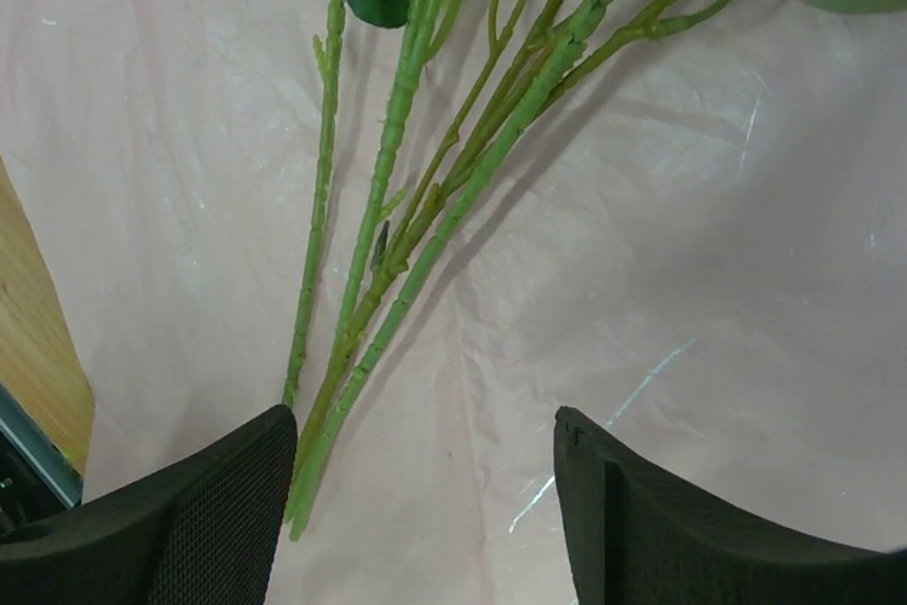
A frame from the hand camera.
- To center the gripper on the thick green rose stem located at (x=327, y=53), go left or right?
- left
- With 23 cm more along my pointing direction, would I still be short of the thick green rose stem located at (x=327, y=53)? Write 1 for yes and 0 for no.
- 0
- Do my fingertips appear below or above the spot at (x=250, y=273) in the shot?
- below
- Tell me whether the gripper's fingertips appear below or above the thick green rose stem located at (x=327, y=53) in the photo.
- below
